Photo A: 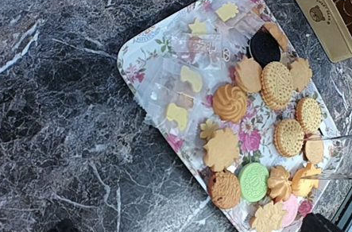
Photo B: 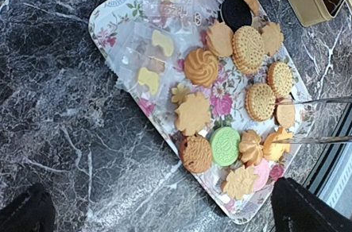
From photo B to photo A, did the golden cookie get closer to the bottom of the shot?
yes
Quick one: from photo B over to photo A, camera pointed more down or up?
up
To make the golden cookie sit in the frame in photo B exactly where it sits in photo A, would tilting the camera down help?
no
